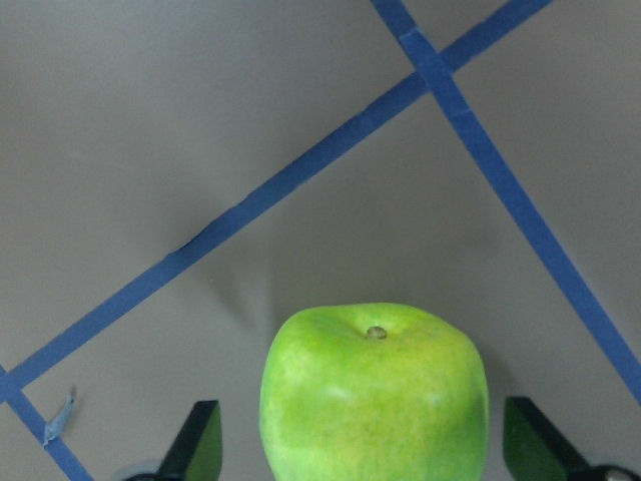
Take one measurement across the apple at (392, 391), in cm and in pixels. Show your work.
Actual size ≈ 7.4 cm
Edge pixels: (260, 391), (487, 391)
Size in the image = 487 - 260 = 227 px
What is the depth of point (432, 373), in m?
0.139
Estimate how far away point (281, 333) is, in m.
0.162
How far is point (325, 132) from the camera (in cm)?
19.2
